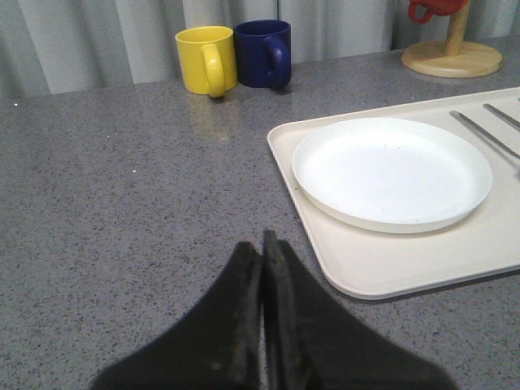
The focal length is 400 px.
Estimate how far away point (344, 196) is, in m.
0.388
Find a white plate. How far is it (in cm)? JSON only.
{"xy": [387, 175], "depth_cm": 41.2}
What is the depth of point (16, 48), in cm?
64.4
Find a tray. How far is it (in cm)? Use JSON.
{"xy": [369, 264], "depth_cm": 31.8}
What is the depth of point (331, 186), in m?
0.402
